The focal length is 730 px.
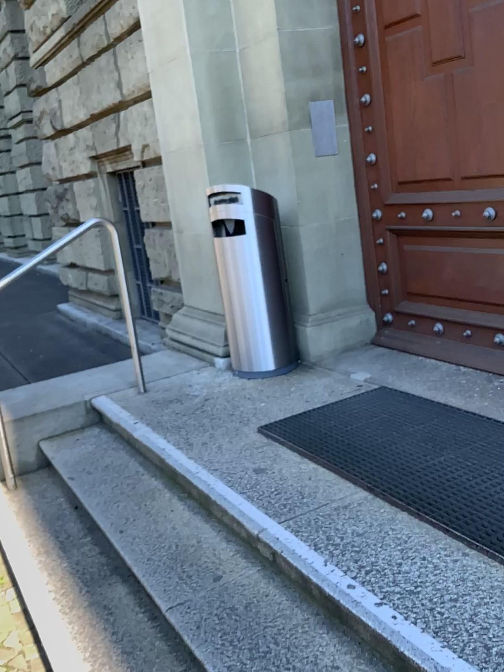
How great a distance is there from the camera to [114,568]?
2784 millimetres

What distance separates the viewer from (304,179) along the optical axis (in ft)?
12.9

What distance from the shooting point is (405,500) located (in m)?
2.33

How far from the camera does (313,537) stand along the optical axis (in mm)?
2245

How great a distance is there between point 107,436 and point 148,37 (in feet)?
7.96

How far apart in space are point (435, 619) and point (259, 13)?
127 inches

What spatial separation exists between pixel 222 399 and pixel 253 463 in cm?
87

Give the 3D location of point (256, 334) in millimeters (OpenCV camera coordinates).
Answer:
(25, -6, 3861)

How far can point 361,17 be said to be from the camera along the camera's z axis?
3.75 meters

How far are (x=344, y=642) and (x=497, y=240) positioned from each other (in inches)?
79.1

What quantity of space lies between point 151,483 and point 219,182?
1.90 metres

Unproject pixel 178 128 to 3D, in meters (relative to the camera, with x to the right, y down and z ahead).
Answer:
(-0.42, -1.20, 4.16)

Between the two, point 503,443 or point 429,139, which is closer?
point 503,443

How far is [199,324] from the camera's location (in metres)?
4.52

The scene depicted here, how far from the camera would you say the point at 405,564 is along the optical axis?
201 centimetres

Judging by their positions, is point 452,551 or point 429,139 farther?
point 429,139

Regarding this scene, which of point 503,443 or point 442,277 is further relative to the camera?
point 442,277

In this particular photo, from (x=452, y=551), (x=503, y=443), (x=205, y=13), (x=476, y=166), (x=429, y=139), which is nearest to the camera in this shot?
(x=452, y=551)

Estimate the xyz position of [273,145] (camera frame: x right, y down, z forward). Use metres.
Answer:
(0.12, -1.08, 4.08)

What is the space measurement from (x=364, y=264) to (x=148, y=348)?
61.2 inches

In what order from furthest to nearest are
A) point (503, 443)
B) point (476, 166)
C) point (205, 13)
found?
point (205, 13) > point (476, 166) > point (503, 443)

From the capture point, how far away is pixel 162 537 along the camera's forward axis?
2692 millimetres

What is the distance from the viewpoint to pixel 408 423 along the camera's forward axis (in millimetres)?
2961
